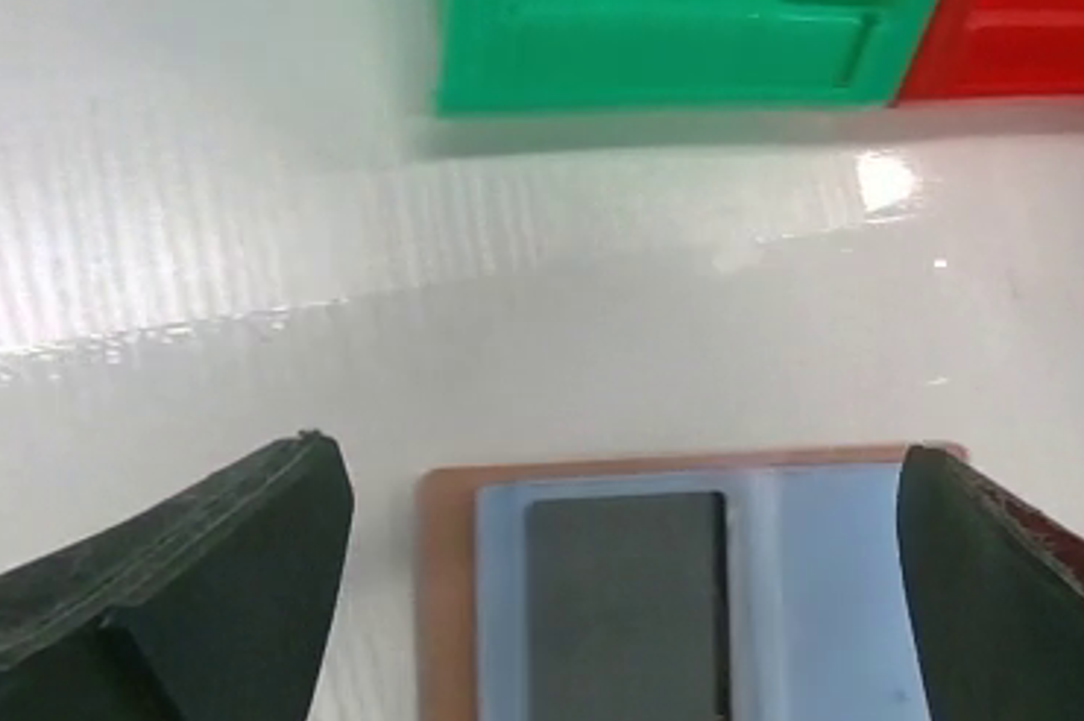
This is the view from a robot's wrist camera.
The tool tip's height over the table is 13 centimetres.
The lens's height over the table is 27 centimetres.
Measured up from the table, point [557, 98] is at 3 centimetres.
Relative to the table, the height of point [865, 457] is 0 centimetres.
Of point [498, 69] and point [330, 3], point [330, 3] is lower.
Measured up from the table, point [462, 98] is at 3 centimetres.
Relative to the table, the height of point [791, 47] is 4 centimetres.
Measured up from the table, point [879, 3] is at 4 centimetres.
